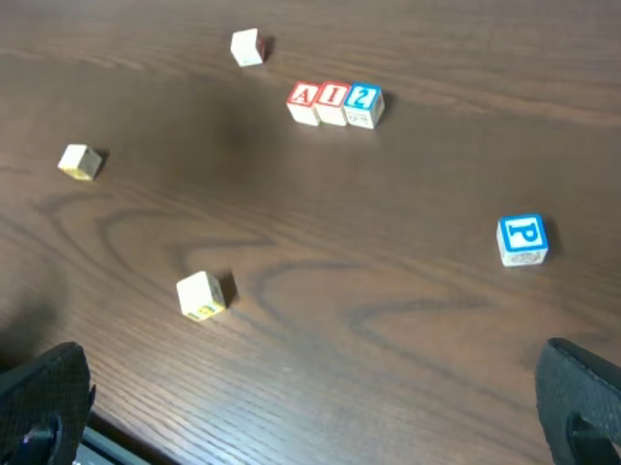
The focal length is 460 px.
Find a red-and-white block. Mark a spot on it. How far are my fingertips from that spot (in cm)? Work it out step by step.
Where the fingertips would meet: at (304, 376), depth ≈ 9.5 cm
Red-and-white block: at (302, 99), depth ≈ 47.0 cm
Ahead = object depth - fingertip depth = 47.0 - 9.5 = 37.5 cm
Right of the fingertips ≈ -0.3 cm
Down from the fingertips ≈ -14.6 cm
Straight-line distance = sqrt(ahead^2 + right^2 + down^2) = sqrt(37.5^2 + (-0.3)^2 + (-14.6)^2) = 40.2 cm
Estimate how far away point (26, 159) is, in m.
0.605
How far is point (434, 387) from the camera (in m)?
0.342
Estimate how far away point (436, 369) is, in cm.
34.7
